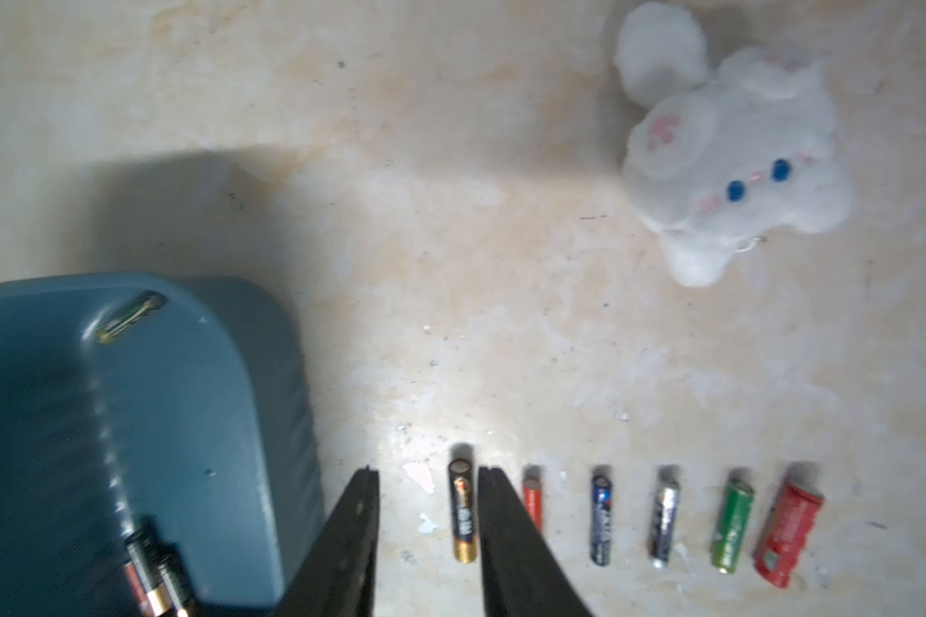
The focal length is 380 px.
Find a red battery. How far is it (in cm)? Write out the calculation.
Location: (799, 503)
Edges: (767, 580), (807, 485)
Size in pixels = √((807 − 767)² + (580 − 485)²) = 103 px
Real size ≈ 4.8 cm
Depth = focal length × real size / size in pixels = 380 × 4.8 / 103 = 17.7 cm
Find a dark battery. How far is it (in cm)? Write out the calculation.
Location: (600, 483)
Edges: (600, 566), (601, 475)
Size in pixels = √((601 − 600)² + (566 − 475)²) = 91 px
Real size ≈ 4.5 cm
Depth = focal length × real size / size in pixels = 380 × 4.5 / 91 = 18.8 cm
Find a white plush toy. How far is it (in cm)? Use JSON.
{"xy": [731, 167], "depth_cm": 13.8}
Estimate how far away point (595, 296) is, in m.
0.19
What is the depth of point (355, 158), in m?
0.20
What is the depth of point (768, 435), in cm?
18.5
